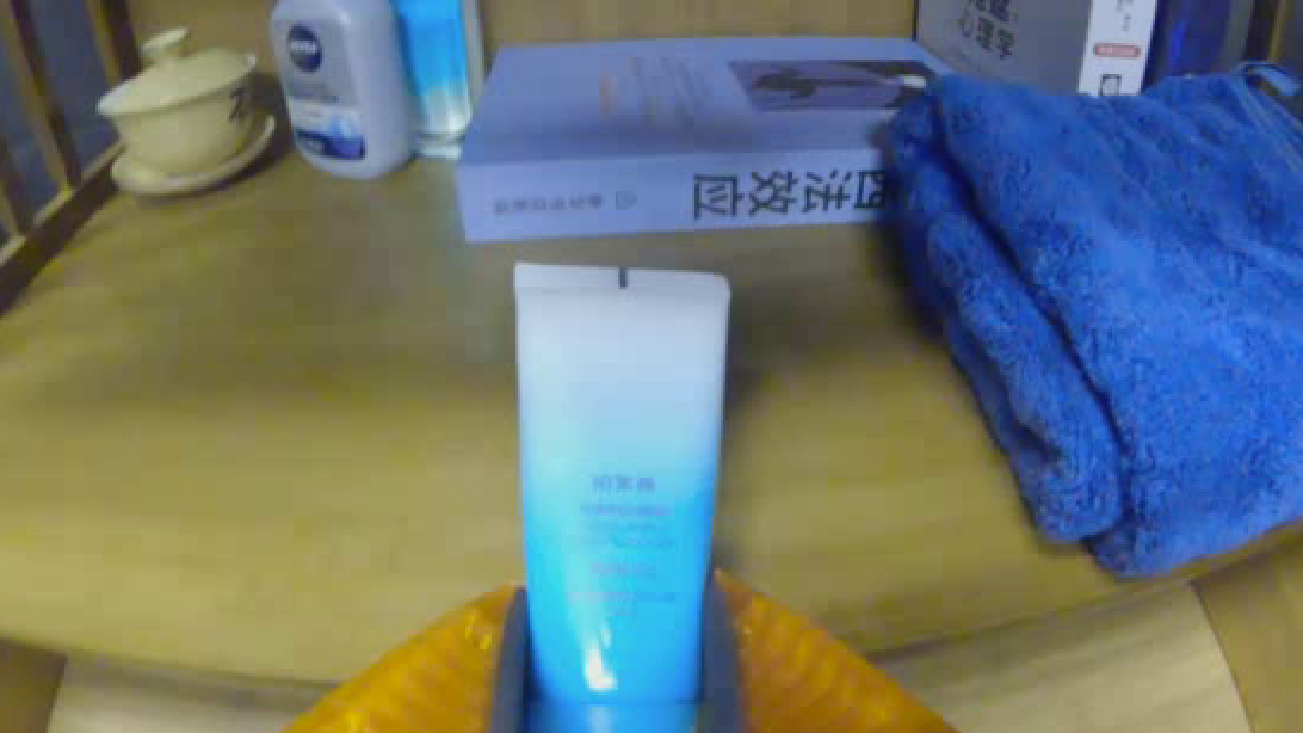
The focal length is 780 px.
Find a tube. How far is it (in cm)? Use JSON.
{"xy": [614, 323], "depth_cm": 12.6}
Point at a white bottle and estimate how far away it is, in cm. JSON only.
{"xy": [328, 20], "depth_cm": 29.9}
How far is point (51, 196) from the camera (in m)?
0.309
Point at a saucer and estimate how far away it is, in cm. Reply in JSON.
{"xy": [137, 175], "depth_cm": 33.3}
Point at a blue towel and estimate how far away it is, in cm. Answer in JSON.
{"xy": [1208, 342], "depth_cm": 13.3}
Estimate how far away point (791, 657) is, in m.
0.107
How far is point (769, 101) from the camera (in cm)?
31.9
